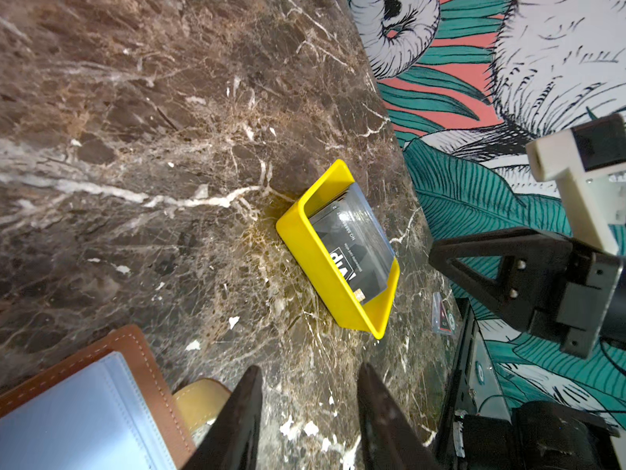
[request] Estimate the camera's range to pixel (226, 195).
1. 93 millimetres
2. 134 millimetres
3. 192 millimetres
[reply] 3. 192 millimetres
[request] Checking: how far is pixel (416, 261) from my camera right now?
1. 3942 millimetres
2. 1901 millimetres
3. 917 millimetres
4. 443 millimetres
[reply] 4. 443 millimetres
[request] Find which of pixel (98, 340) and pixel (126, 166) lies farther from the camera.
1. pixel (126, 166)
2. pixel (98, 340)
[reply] 1. pixel (126, 166)
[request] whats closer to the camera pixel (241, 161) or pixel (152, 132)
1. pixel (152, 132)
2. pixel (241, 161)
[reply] 1. pixel (152, 132)
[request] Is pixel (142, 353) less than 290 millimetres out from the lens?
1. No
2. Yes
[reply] 2. Yes
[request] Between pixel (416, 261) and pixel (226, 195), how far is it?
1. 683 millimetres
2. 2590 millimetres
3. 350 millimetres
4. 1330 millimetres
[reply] 3. 350 millimetres
